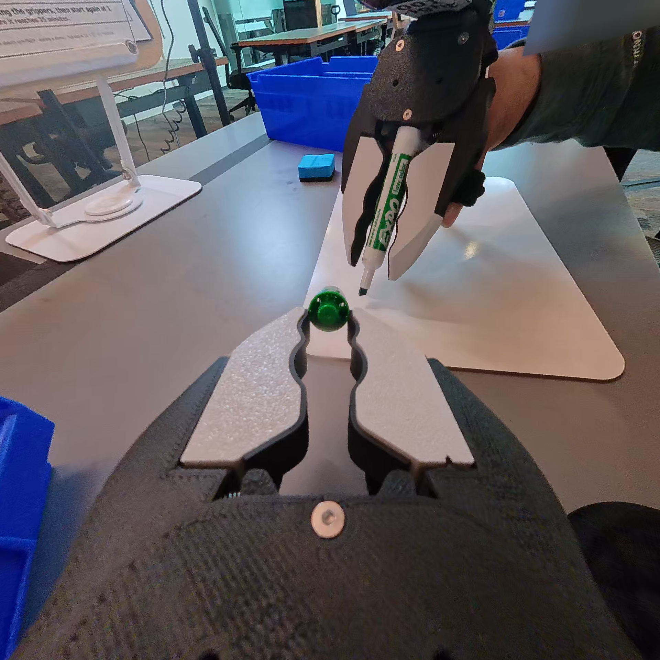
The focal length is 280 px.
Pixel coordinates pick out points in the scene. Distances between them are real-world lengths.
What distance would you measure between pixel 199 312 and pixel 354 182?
17.4cm

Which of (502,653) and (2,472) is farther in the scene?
(2,472)

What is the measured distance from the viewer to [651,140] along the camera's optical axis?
22.2 cm

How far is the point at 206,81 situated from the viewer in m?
1.747

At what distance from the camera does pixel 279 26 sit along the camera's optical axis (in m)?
4.091

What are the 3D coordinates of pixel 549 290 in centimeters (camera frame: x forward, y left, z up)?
(23.6, -18.7, 3.3)

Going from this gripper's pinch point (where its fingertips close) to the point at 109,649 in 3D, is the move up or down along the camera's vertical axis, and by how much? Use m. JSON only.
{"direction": "down", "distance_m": 0.051}

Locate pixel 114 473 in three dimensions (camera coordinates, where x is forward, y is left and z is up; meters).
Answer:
(0.060, 0.047, -0.031)

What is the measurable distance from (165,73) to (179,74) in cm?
10.7

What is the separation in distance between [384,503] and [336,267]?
0.245m

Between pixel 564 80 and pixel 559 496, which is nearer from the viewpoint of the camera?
pixel 559 496

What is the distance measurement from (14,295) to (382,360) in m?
0.401

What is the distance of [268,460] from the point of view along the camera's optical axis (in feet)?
0.221

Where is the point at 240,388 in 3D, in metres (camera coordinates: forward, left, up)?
(0.082, 0.027, -0.017)

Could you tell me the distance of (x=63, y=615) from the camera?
42 millimetres

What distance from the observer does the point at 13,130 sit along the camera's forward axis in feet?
4.059

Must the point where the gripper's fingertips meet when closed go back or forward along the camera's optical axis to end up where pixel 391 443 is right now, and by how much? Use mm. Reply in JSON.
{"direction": "back", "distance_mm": 77}

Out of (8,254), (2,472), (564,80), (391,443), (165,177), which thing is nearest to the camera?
(391,443)

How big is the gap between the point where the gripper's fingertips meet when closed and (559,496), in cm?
15.1

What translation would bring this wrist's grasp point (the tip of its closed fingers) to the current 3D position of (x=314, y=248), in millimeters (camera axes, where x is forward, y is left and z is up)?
(160, 17, 81)

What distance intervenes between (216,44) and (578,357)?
6.514 metres

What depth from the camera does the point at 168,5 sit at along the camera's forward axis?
13.060 ft

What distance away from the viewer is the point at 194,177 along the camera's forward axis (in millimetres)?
473

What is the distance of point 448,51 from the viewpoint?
0.162 meters

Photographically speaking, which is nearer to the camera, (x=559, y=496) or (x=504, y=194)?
(x=559, y=496)

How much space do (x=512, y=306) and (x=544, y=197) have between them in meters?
0.213

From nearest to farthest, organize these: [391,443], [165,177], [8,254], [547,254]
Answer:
[391,443]
[547,254]
[8,254]
[165,177]
